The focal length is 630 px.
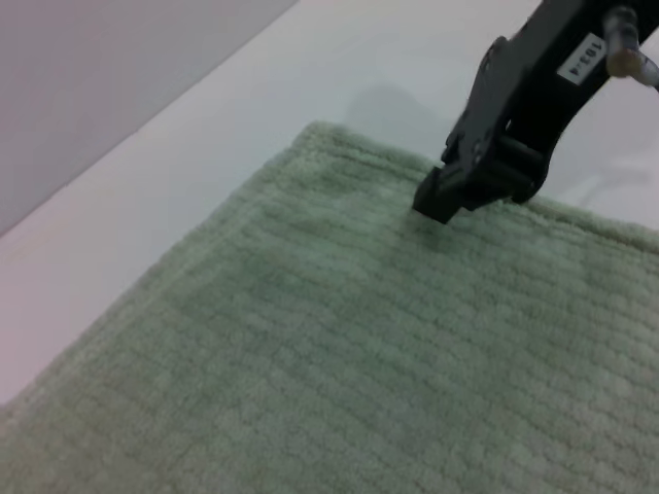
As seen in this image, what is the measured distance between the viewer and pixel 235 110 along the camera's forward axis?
40.5 cm

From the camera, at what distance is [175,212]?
1.155ft

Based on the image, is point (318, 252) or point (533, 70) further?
point (318, 252)

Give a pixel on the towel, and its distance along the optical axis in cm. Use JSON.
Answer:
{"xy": [340, 351], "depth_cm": 27.4}

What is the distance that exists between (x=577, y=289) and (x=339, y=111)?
0.598 feet

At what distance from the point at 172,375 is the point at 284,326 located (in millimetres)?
54

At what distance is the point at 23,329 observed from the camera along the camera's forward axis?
0.314 m

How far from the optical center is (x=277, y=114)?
39.6 centimetres

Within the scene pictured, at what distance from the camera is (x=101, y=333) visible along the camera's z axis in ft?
0.984

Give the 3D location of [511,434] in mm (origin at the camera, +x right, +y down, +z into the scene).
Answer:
(72, 71, 240)

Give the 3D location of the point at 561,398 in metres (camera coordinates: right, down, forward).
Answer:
(0.093, 0.058, 0.246)

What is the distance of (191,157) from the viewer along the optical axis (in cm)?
38.2

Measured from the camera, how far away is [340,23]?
0.454 metres

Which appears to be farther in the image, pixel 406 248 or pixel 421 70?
pixel 421 70

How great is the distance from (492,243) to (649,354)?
8.1cm

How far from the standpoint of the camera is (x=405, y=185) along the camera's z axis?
33.3 centimetres

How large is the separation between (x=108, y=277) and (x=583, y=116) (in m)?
0.271

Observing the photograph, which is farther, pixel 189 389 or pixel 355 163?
pixel 355 163
